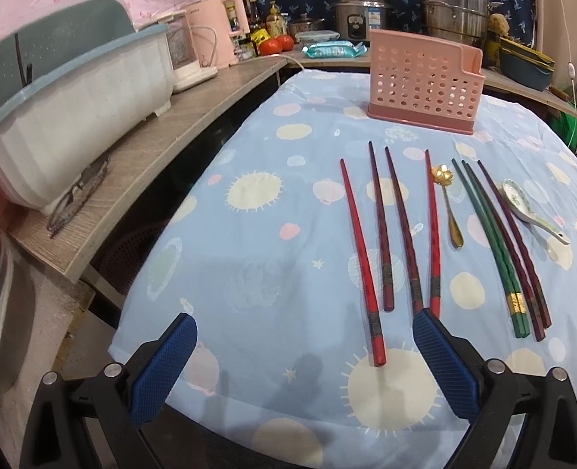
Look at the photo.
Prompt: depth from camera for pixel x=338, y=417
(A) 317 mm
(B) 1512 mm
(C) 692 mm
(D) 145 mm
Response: (D)

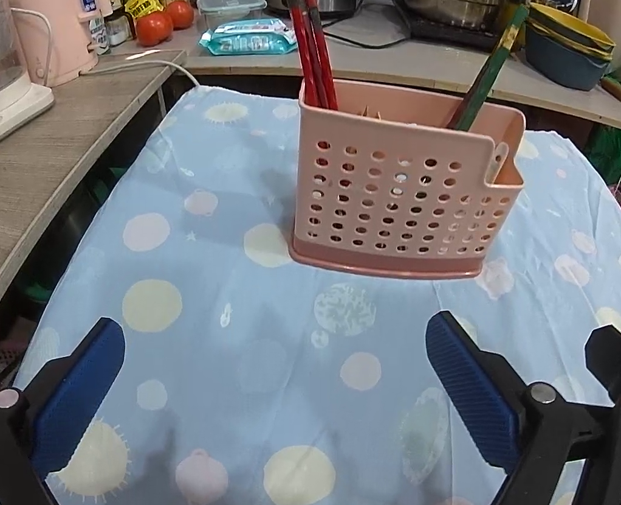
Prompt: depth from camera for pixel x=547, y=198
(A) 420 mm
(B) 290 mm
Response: (A)

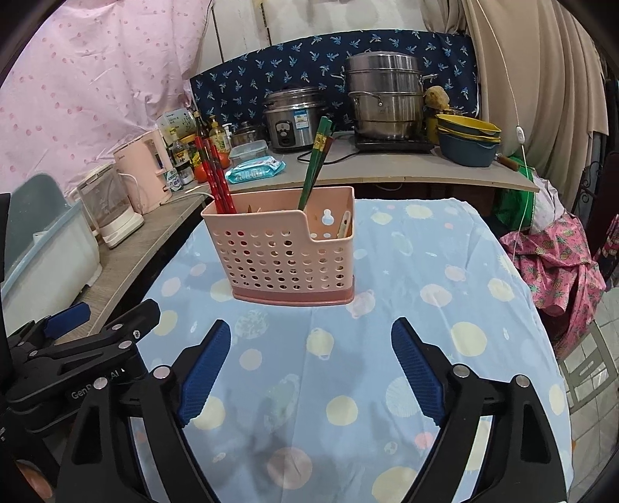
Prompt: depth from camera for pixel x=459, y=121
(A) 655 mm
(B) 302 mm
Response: (A)

